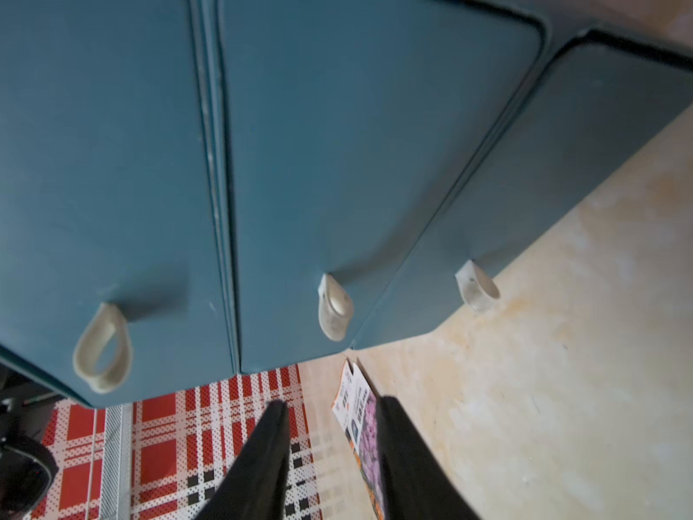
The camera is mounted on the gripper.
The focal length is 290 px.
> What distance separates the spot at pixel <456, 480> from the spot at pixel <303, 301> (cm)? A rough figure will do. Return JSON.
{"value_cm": 20}
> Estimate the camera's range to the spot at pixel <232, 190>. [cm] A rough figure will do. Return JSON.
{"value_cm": 7}
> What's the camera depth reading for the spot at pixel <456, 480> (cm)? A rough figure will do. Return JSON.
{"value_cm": 23}
